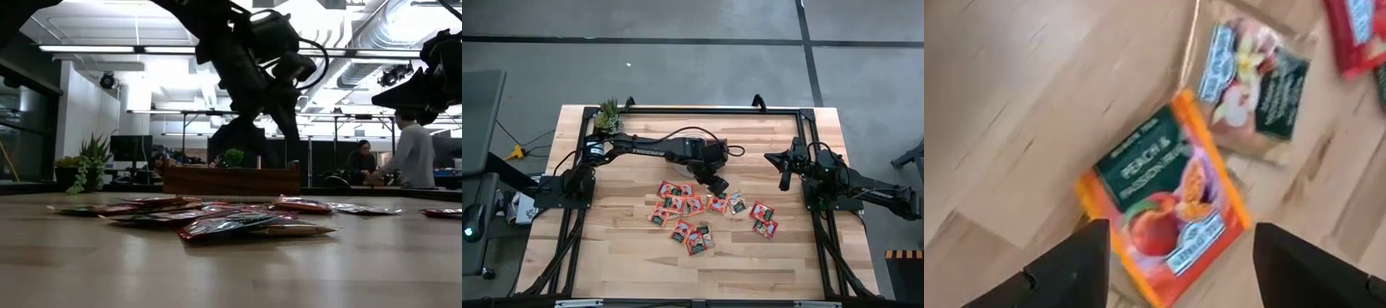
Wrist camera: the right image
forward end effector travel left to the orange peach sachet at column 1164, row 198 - 0.06 metres
